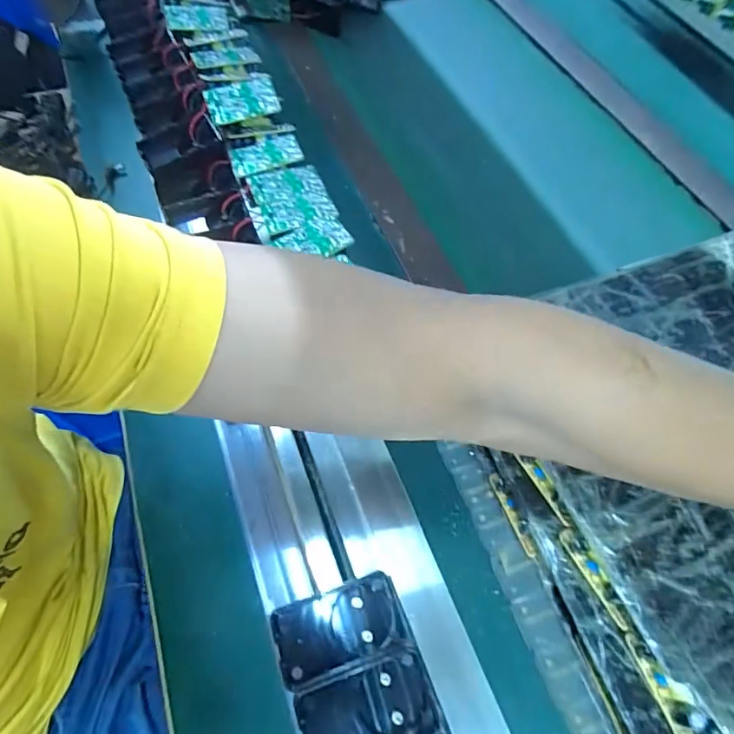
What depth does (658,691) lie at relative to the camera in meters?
0.28

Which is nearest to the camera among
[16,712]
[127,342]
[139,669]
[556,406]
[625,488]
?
[127,342]

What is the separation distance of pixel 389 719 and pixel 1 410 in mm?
248

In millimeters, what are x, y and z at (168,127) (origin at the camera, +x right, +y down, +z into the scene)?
(-187, -226, 460)

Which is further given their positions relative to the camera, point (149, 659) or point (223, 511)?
point (149, 659)

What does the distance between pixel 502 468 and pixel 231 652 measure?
238mm

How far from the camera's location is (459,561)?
1.200ft

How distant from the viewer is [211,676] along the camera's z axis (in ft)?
1.12

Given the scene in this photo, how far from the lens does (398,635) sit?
288 mm

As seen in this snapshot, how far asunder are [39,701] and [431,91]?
799mm

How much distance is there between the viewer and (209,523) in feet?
1.30

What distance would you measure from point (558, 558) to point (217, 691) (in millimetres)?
251

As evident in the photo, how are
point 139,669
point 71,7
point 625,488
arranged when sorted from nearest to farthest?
point 625,488 → point 139,669 → point 71,7

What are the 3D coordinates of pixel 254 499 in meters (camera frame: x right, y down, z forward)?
(-0.078, 0.092, 0.337)

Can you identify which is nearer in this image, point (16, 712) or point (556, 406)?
point (556, 406)

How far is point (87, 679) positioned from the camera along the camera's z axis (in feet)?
1.38

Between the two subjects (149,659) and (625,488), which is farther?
(149,659)

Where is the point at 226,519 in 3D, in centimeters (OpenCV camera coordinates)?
(-11.6, 12.5, 39.9)

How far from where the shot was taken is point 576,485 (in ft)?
1.03

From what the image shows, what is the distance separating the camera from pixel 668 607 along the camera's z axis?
0.922 feet

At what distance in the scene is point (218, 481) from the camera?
0.41 metres

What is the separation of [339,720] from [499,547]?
0.16 meters

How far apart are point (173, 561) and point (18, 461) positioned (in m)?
0.20
